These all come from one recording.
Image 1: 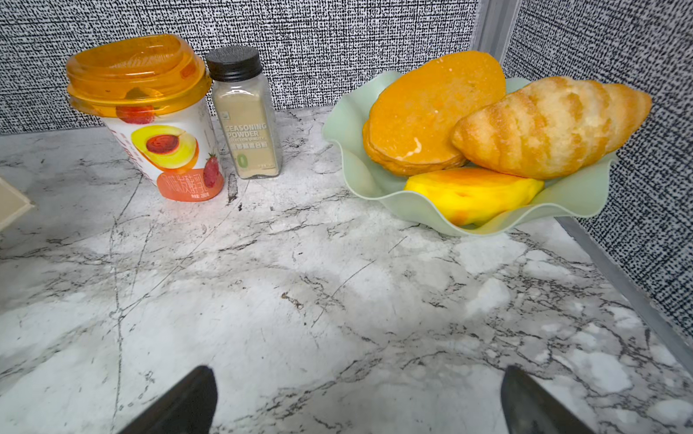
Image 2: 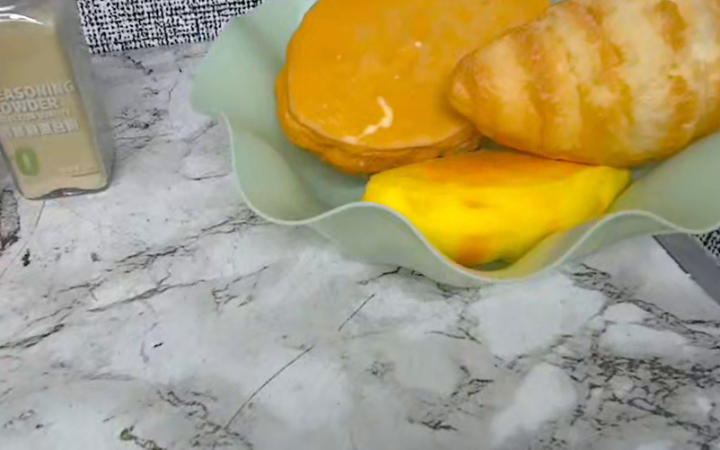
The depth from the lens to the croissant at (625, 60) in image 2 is 23.0cm.
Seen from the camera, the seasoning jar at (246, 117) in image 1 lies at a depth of 26.8cm.
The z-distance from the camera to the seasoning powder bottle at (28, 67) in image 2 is 25.6cm.
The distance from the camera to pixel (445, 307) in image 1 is 20.3cm.
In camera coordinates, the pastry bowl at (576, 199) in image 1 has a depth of 19.4cm.
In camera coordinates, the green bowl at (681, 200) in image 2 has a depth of 22.2cm.
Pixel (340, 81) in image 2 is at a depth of 27.0cm.
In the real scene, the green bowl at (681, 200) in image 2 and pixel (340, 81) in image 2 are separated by 14.3cm, point to point.
